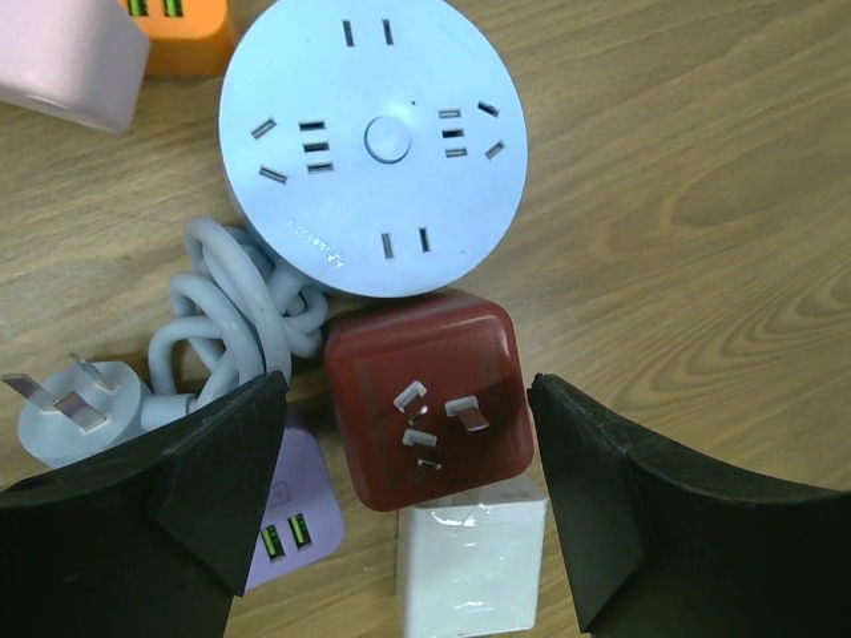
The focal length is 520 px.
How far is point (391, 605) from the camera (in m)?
0.22
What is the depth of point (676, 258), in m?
0.23
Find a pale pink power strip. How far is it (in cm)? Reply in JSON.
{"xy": [72, 53], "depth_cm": 11.0}
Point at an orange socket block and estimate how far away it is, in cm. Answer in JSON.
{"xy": [190, 33], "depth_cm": 14.9}
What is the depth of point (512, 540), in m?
0.20
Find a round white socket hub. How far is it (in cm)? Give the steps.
Position in the image: (374, 126)
Opposite edges: (221, 148), (527, 148)
Size in the image = 527 − 221 = 306 px
Actual size ≈ 9.9 cm
Depth = focal length × actual size ÷ size in the image = 520 × 9.9 ÷ 306 = 16.8 cm
